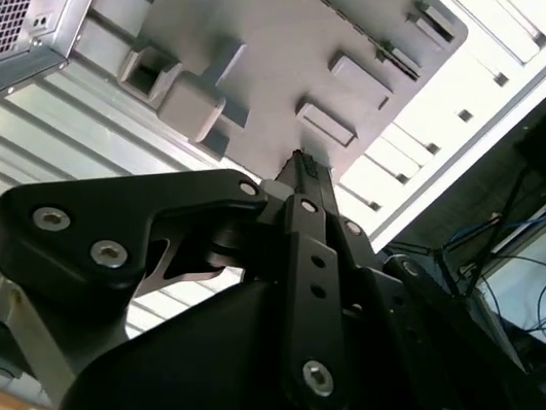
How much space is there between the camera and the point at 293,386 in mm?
63

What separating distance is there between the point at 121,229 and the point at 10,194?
2.1cm

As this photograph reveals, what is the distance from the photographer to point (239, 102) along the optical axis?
14.04 inches

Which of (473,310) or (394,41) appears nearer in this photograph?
(394,41)

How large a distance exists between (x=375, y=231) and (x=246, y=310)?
1.205 feet

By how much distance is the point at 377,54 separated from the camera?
328 millimetres

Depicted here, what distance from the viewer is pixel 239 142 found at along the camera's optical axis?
377mm

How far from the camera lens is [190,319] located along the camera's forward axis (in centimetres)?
7.4

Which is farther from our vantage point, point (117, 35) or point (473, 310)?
point (473, 310)

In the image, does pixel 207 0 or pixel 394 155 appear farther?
pixel 394 155

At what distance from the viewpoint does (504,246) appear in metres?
1.24

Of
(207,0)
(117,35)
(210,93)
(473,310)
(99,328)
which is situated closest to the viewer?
(99,328)

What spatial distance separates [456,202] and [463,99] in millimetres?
1074

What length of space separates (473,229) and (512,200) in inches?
5.83

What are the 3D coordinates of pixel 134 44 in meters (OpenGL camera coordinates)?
(-0.115, 0.133, -0.338)

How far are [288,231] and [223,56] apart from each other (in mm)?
220

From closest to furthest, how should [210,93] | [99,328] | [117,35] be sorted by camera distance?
1. [99,328]
2. [210,93]
3. [117,35]

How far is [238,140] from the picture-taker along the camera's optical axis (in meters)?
0.38

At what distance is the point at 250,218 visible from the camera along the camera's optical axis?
11.5 centimetres

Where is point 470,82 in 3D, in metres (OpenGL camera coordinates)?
(0.169, 0.105, -0.345)

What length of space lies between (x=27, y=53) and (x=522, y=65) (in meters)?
0.40

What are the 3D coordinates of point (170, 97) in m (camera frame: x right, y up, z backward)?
(-0.054, 0.057, -0.216)

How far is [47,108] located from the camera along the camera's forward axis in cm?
37.4
